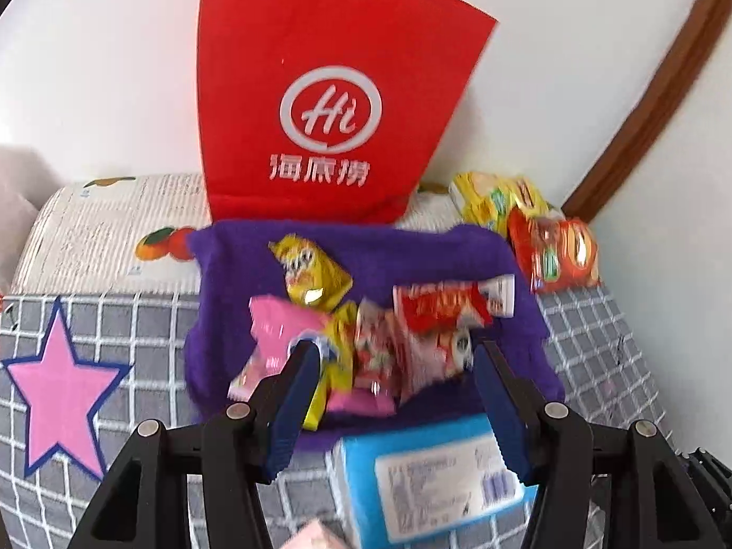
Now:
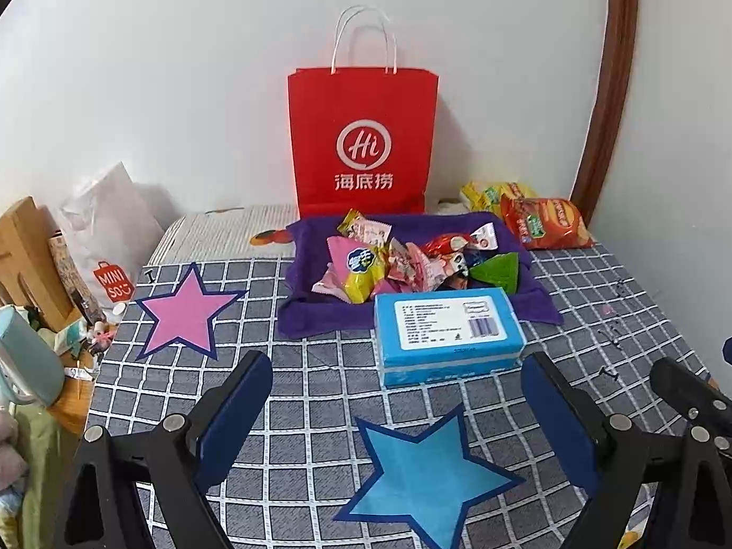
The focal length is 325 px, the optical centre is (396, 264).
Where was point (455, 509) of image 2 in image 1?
out of view
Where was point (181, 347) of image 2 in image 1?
[66, 462]
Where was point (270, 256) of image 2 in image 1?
[162, 289]
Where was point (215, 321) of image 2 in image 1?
[97, 422]
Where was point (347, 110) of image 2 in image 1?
[312, 44]
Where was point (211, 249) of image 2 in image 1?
[83, 267]
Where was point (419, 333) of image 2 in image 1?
[414, 514]
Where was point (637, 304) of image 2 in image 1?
[633, 374]
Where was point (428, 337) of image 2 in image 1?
[427, 517]
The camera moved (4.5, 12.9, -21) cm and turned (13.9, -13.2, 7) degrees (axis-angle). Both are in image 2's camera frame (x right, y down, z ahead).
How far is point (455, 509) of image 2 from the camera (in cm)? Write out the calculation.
Match in image 1: out of view, so can't triangulate
Depth by eye ≈ 22.7 cm
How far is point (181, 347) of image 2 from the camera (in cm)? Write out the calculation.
Match in image 1: (66, 462)
Lens distortion: too large to triangulate
Depth by eye ≈ 34.1 cm
